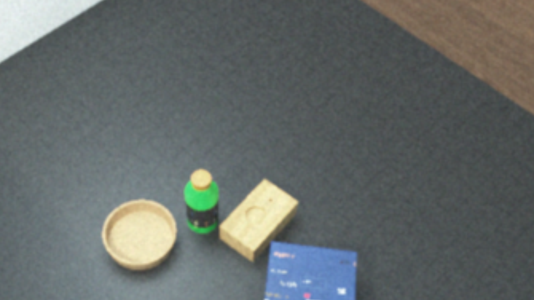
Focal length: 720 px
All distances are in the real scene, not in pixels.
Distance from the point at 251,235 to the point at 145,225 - 7in
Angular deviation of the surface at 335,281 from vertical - 90 deg
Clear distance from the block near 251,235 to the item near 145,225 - 3in
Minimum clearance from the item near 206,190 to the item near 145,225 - 1in
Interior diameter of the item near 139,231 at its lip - 4in
